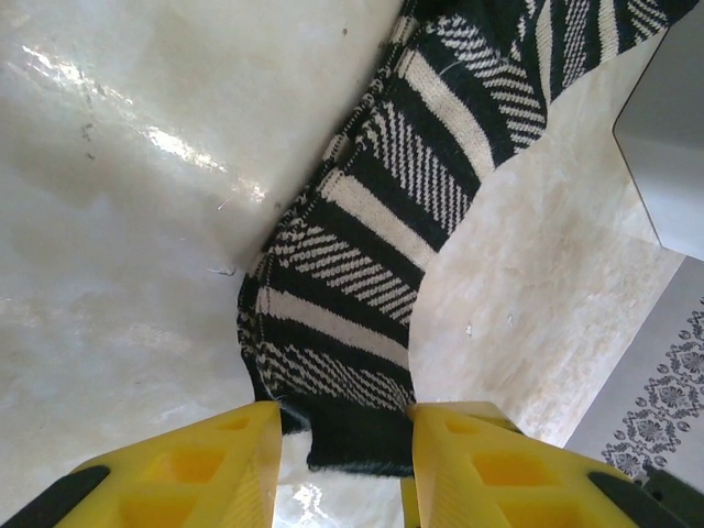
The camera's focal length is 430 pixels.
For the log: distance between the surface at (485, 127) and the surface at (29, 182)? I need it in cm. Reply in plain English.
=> The direct distance between the surface at (485, 127) and the surface at (29, 182) works out to 15.7 cm.
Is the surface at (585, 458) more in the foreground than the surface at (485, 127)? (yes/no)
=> Yes.
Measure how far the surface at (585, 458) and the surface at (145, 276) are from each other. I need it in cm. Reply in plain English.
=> The estimated distance from the surface at (145, 276) to the surface at (585, 458) is 11.6 cm.
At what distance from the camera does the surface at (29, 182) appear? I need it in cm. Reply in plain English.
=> The distance from the camera to the surface at (29, 182) is 9.9 cm.
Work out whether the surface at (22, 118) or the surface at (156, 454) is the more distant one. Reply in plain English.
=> Of the surface at (22, 118) and the surface at (156, 454), the one sitting further away is the surface at (22, 118).
